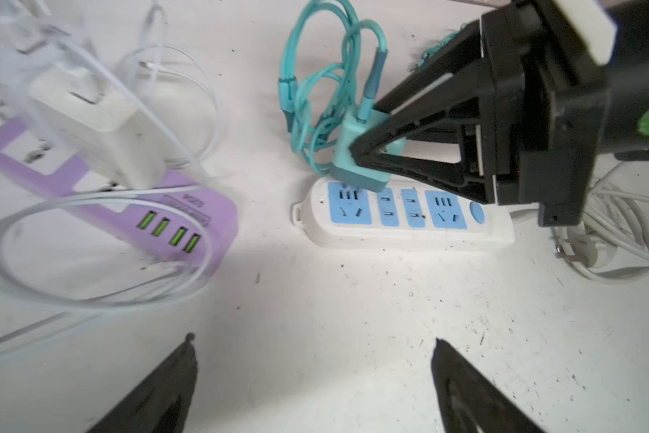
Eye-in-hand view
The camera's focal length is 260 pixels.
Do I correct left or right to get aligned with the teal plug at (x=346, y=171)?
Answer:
It's right for the teal plug at (x=346, y=171).
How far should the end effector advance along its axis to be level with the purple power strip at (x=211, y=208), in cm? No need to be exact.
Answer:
I'd say 9 cm.
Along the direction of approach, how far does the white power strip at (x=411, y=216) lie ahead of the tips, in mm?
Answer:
About 126 mm, forward only.
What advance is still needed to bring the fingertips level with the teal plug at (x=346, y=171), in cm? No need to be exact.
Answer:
11 cm ahead.
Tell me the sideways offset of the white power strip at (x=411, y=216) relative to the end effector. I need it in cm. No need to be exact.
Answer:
It's 8 cm right.
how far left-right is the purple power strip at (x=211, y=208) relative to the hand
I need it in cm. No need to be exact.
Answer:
Should be 7 cm left.
